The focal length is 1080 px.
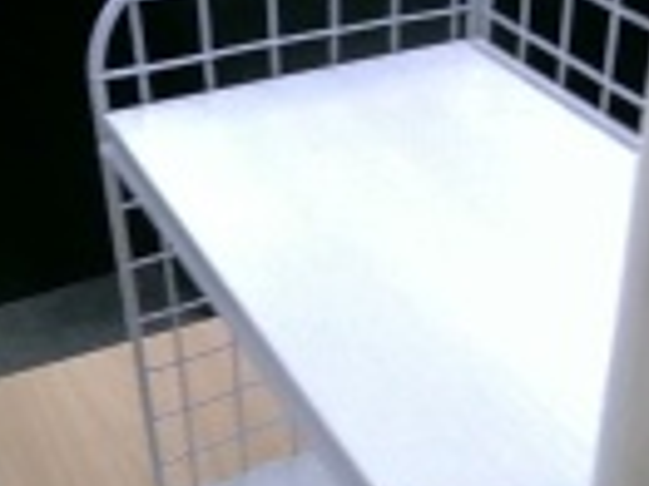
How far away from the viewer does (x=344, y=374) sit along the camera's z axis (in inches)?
10.02

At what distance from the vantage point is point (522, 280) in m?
0.286

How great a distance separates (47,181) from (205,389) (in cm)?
89.3

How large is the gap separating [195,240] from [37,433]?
0.915ft

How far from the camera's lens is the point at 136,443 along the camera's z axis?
0.536m

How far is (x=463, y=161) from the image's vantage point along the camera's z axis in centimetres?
34.6

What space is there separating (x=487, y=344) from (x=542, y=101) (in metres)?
0.147

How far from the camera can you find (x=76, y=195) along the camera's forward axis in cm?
142.5

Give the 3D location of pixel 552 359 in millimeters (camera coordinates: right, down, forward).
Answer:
(54, 28, 256)

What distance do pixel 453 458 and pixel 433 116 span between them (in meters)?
0.173

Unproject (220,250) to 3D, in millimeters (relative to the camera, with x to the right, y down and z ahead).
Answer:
(-29, 3, 303)

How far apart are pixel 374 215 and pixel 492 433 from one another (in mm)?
101

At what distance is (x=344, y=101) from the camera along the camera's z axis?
38.9 cm

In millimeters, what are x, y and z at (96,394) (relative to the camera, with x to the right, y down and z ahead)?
(-121, 81, 570)

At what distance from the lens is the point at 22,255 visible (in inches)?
57.08

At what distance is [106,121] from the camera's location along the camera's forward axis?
0.383 meters

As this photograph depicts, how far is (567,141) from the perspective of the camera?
356 millimetres

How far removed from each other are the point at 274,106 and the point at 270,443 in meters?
0.205
